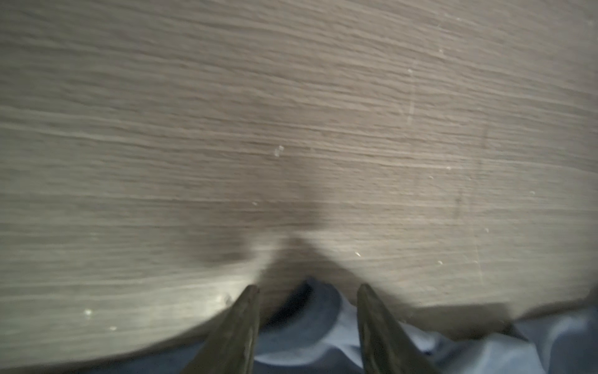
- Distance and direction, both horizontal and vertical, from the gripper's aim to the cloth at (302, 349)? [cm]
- right: 0.0 centimetres, down: 3.7 centimetres
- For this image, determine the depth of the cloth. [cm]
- 11.1 centimetres
